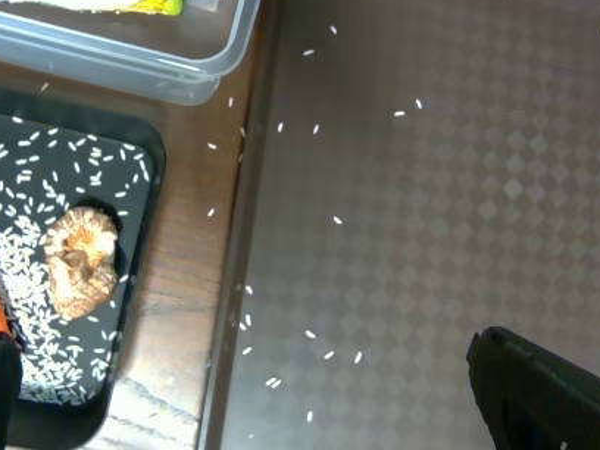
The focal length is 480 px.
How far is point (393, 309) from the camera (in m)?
0.316
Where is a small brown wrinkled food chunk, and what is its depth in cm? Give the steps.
Pixel: (81, 234)
Edges: (80, 208), (80, 315)
Size in pixels = 315 − 208 = 107 px
Real size ≈ 6.2 cm
Depth = focal length × real size ÷ size in pixels = 480 × 6.2 ÷ 107 = 27.8 cm
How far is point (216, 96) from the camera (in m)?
0.319
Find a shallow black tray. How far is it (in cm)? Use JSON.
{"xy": [469, 66], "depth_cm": 34.1}
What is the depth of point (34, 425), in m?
0.278
